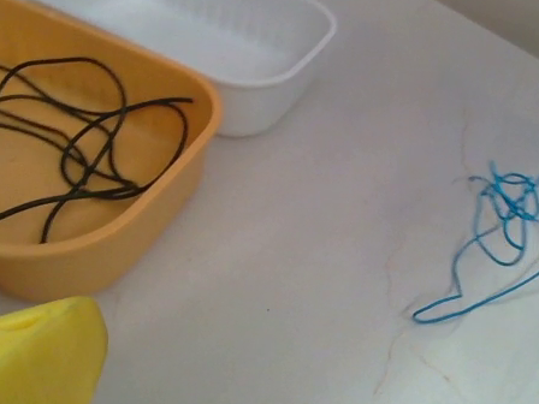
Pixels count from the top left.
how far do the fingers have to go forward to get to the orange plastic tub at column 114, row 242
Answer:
In the pointing direction, the distance still to close between the jaws and the orange plastic tub at column 114, row 242 is 0.113 meters.
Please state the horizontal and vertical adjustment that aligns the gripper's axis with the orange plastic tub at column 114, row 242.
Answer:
To line the gripper up with the orange plastic tub at column 114, row 242 in its own frame, it should move 0.107 meters left and 0.068 meters down.
